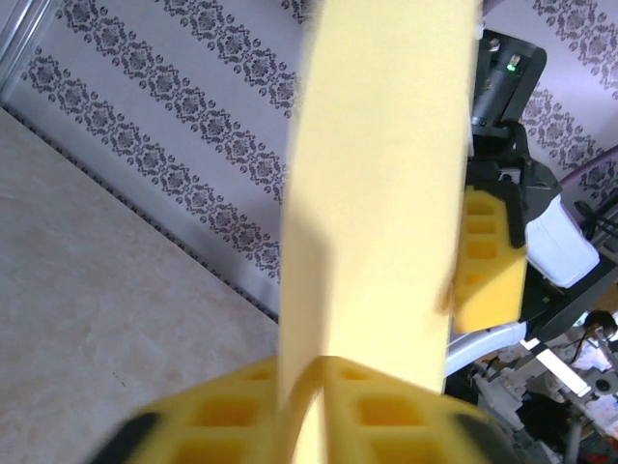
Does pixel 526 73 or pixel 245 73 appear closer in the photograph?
pixel 526 73

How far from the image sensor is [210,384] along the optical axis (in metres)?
0.075

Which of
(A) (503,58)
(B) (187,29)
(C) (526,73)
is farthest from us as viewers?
(B) (187,29)

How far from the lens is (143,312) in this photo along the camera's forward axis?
0.513m

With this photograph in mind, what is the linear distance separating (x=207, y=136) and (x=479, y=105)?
57.5 cm

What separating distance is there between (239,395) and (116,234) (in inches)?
23.82

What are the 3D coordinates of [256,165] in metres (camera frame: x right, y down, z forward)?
(-0.089, -0.133, 0.730)

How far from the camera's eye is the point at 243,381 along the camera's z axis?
7.6 cm

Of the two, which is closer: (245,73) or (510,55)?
(510,55)

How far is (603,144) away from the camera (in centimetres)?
68.6

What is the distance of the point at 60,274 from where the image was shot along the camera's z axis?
464mm

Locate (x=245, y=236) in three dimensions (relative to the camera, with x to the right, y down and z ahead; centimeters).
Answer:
(-11.5, 0.2, 77.2)

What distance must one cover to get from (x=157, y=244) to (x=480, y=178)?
1.961 feet

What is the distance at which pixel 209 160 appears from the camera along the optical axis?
2.404 feet

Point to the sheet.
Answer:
[377, 174]

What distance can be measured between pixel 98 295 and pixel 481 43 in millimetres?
485

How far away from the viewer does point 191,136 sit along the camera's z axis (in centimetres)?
72.2

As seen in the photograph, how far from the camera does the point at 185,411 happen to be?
65mm
